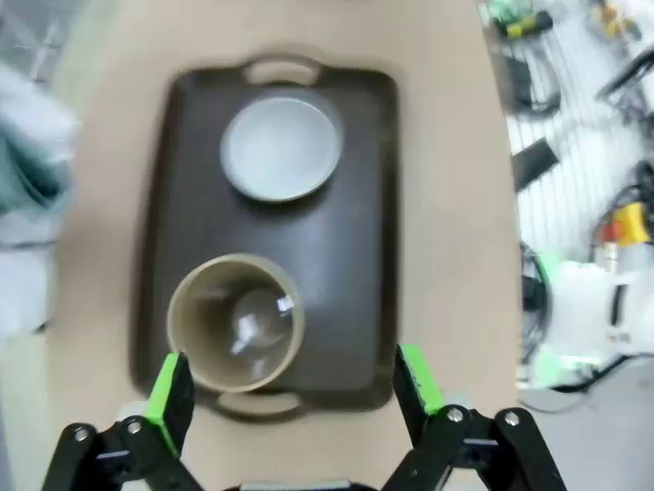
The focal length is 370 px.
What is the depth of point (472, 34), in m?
0.46
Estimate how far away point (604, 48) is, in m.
0.65
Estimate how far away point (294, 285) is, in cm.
39.7
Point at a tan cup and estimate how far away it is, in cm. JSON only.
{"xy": [235, 309], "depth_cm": 38.9}
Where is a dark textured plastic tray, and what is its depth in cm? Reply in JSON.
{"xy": [332, 237], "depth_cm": 40.8}
